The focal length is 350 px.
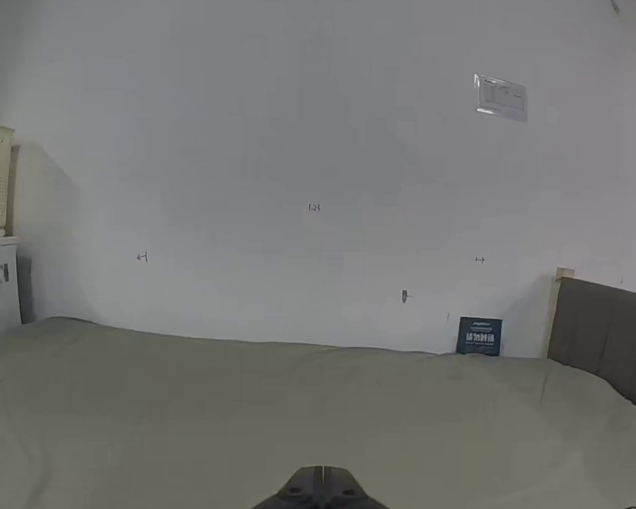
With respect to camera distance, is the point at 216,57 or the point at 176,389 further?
the point at 216,57

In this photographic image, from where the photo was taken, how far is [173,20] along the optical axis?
1198 millimetres

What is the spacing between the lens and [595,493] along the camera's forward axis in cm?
35.8

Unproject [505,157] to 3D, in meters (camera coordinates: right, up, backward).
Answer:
(0.689, 0.386, -1.189)

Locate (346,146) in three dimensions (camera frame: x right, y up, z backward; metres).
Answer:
(0.098, 0.377, -1.206)

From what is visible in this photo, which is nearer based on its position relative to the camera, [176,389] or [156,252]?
[176,389]

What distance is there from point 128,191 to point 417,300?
115.5 centimetres

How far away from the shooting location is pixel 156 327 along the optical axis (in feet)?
4.087

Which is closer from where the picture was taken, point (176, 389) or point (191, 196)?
point (176, 389)

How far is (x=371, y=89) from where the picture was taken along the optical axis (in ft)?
3.923

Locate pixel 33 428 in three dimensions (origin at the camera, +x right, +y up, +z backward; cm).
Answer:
(-53.2, -29.0, -45.7)

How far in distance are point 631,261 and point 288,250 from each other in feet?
4.879

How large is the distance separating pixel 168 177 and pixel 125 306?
0.522 metres

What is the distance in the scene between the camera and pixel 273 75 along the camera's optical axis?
1.202 meters

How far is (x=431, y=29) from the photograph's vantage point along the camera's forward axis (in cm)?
117.6

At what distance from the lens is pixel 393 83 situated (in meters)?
1.192

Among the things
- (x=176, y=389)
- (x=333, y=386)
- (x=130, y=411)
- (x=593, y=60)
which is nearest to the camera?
(x=130, y=411)

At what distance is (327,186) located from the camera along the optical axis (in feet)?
3.980

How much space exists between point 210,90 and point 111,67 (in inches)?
19.49

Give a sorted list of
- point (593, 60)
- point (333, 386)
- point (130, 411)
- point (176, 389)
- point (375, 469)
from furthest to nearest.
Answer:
point (593, 60)
point (333, 386)
point (176, 389)
point (130, 411)
point (375, 469)

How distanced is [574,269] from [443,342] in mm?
641

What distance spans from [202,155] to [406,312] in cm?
92.5

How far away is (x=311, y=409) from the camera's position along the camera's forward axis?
0.680 metres
